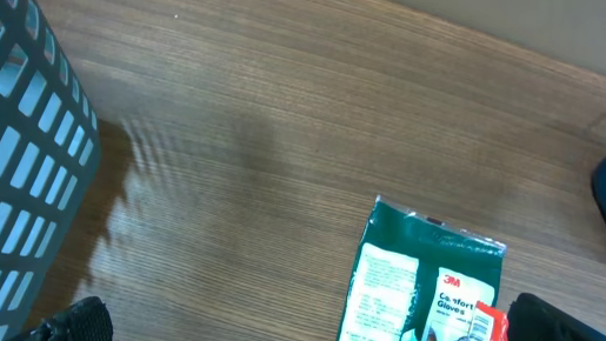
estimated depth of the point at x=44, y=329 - 7 centimetres
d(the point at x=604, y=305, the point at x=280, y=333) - 32 centimetres
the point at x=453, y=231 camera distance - 36 centimetres
